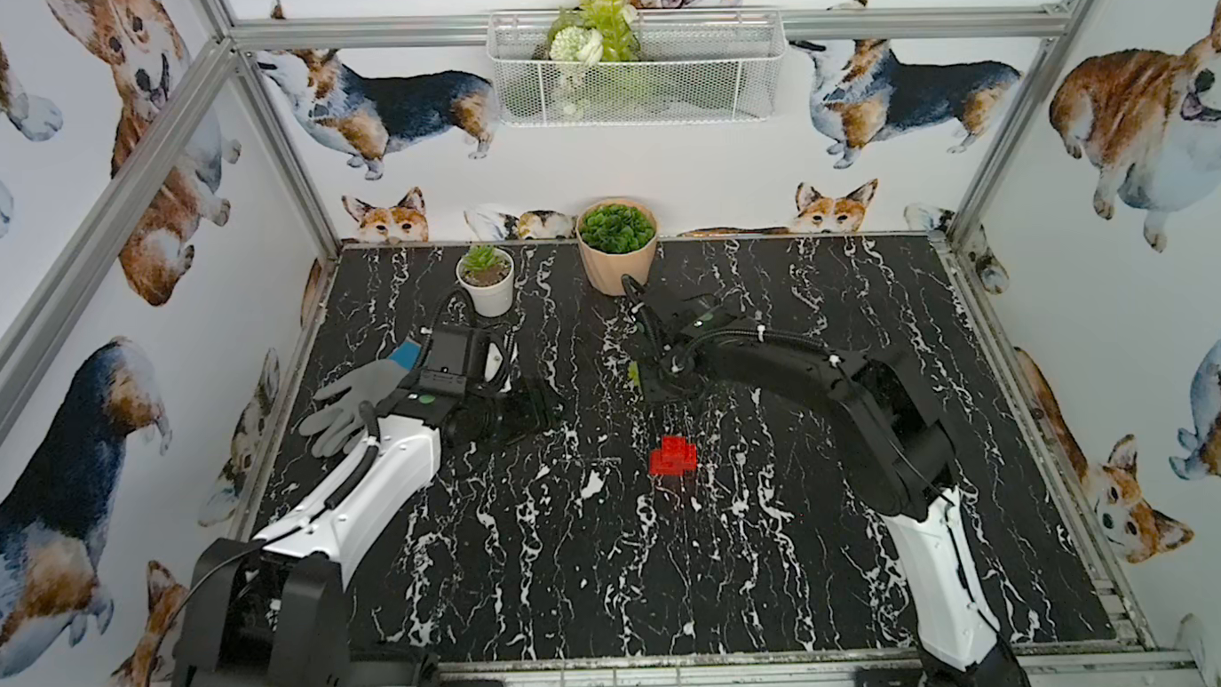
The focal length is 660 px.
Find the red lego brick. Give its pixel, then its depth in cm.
(676, 456), 91.2 cm
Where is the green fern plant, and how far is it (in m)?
(600, 27), 0.842 m
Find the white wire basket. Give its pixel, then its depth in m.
(551, 67), 0.860 m
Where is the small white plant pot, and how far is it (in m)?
(488, 271), 1.092 m
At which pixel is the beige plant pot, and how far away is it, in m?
(616, 236), 1.092 m
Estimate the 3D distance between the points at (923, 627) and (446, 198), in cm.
98.7
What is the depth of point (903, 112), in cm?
109.4
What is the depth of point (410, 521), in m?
0.906
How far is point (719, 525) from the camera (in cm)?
90.0
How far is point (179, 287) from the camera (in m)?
0.823
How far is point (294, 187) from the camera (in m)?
1.125
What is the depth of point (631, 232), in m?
1.098
